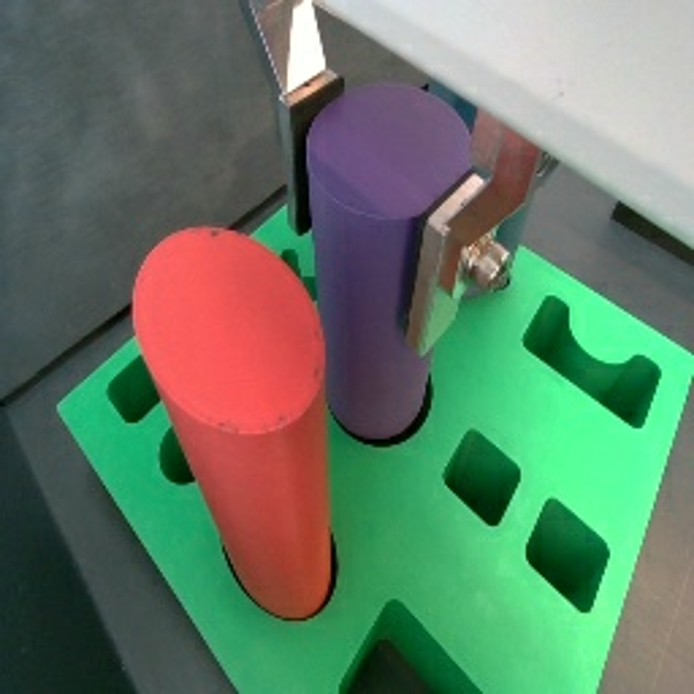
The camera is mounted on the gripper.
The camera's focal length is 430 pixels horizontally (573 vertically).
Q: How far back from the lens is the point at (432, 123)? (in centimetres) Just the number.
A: 13.2
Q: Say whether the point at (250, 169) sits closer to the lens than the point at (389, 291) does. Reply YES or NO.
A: NO.
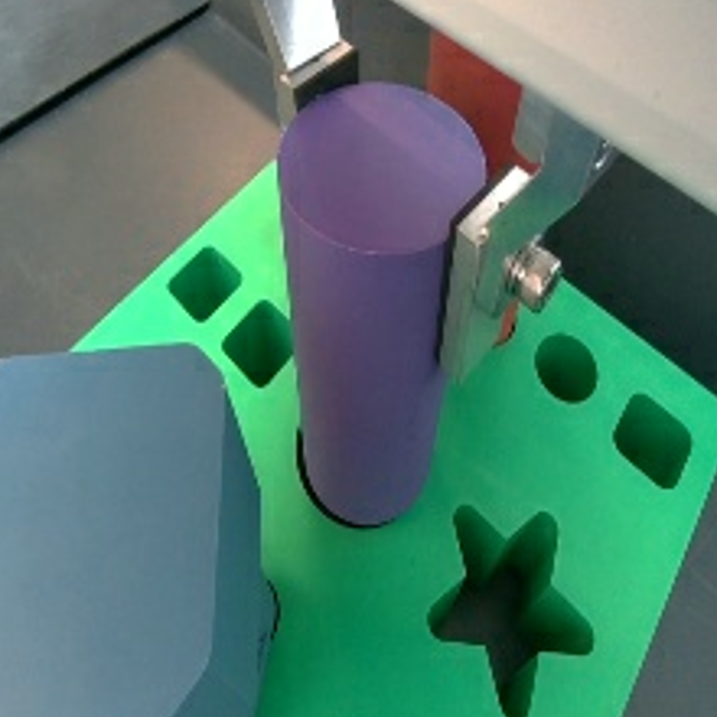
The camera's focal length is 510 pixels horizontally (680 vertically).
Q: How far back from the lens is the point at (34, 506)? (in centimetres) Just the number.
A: 8.5
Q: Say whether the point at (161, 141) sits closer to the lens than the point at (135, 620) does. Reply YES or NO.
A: NO.
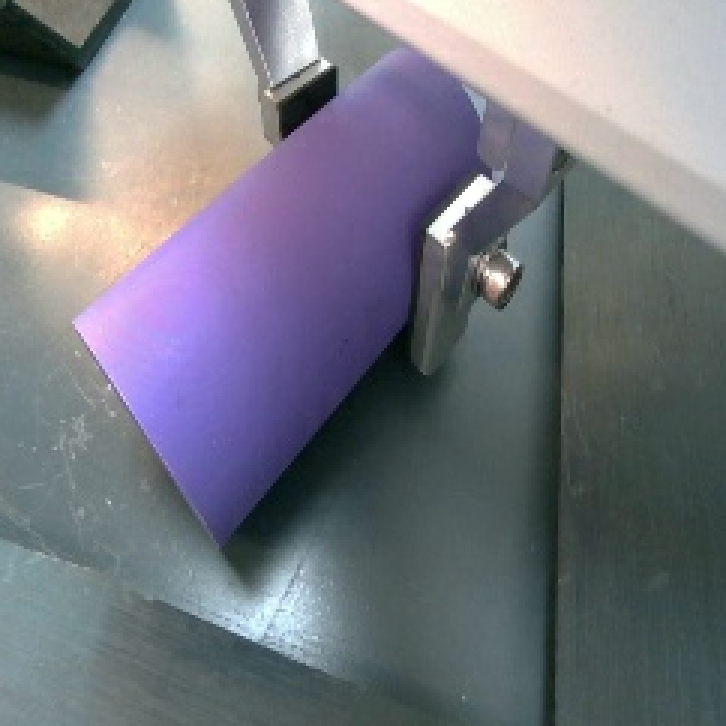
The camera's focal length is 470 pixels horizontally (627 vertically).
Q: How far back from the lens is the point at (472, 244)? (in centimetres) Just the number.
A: 11.7
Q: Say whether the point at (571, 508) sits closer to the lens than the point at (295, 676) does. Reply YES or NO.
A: NO.
